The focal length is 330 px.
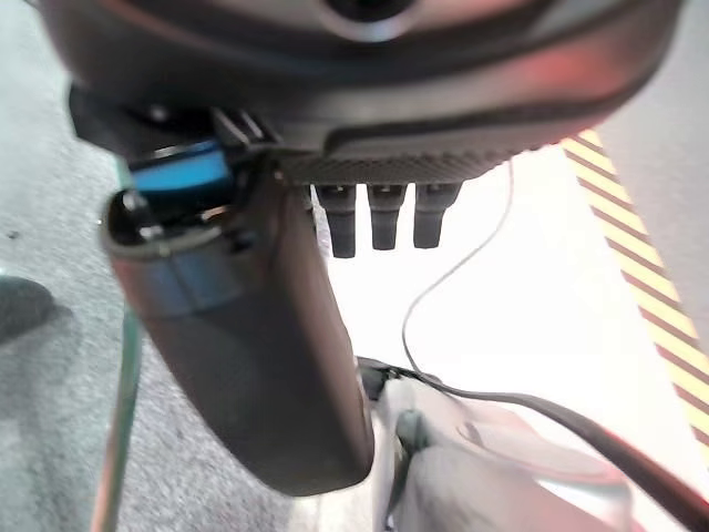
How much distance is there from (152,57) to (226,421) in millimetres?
60

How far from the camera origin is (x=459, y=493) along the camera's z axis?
0.153 metres

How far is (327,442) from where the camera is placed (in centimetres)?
7.5

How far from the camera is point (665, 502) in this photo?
13.2 cm

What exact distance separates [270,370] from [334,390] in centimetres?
1.6

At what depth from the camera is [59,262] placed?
511 mm

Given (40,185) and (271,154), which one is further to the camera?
(40,185)

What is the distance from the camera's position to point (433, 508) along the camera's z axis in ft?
0.507

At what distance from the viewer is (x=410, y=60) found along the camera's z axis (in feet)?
0.138

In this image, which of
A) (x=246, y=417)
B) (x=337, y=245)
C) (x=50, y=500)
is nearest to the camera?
(x=246, y=417)

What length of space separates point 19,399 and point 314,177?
64.4 centimetres

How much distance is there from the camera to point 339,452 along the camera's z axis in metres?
0.078

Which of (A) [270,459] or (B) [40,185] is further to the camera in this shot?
(B) [40,185]

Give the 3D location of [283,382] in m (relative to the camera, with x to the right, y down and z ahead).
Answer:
(-0.014, 0.020, 0.062)

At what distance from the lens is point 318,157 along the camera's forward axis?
0.185ft

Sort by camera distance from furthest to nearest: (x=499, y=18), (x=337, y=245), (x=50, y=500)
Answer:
1. (x=50, y=500)
2. (x=337, y=245)
3. (x=499, y=18)

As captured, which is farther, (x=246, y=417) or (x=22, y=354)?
(x=22, y=354)

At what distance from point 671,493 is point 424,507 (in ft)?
0.334

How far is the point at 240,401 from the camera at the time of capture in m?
0.062

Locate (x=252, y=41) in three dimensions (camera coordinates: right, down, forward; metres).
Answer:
(-0.013, -0.028, 0.040)

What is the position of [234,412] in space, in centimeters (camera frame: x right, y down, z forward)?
(-2.3, 2.6, 6.3)
